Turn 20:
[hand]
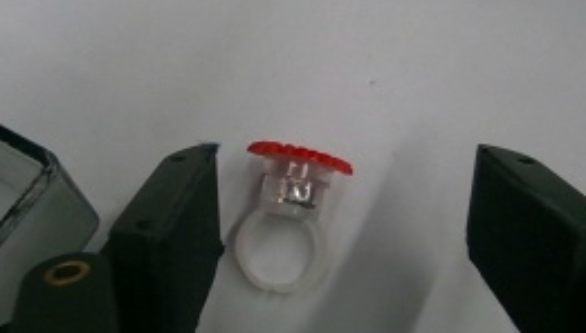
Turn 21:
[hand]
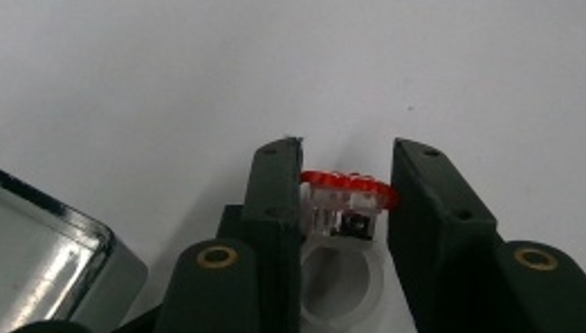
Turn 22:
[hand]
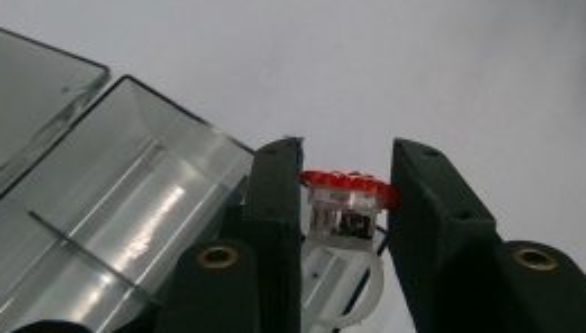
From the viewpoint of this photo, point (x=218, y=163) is 21cm away.
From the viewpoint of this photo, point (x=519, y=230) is 23cm away.
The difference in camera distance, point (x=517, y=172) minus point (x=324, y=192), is 16cm.
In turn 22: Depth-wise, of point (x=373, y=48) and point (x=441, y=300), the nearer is point (x=441, y=300).
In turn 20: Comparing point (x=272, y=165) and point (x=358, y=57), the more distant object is point (x=358, y=57).
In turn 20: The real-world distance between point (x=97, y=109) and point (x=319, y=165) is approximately 6cm.
